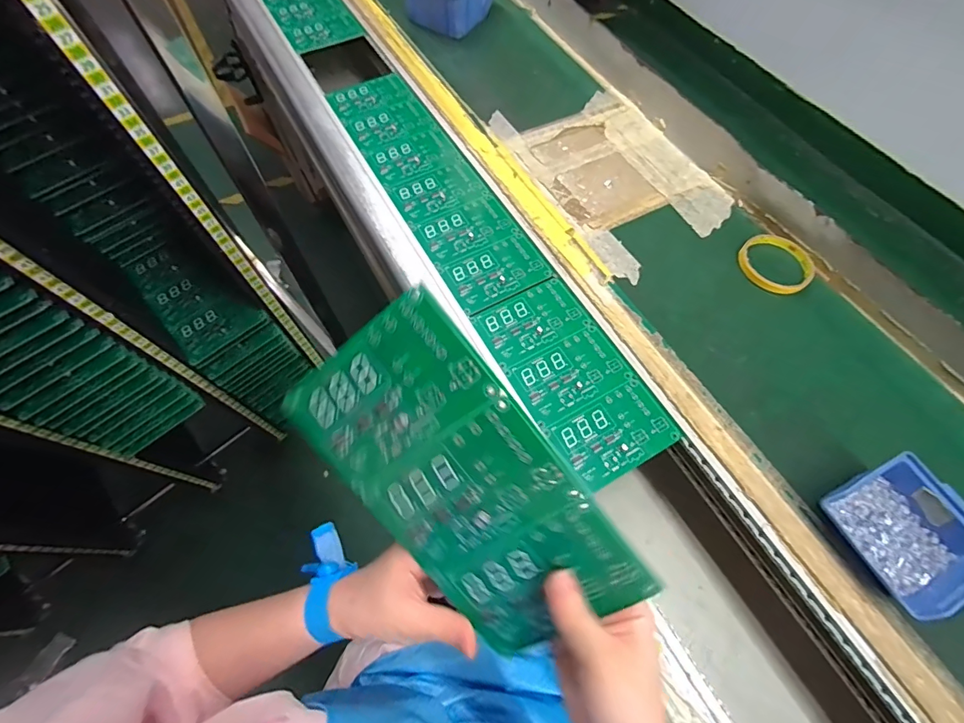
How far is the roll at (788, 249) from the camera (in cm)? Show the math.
Opposite edges: (738, 265), (815, 265)
Real span ≈ 9.4 cm
Apparent span = 815 - 738 = 77 px
Focal length ≈ 440 px
Depth = focal length · real span / apparent span = 440 · 9.4 / 77 = 53.7 cm
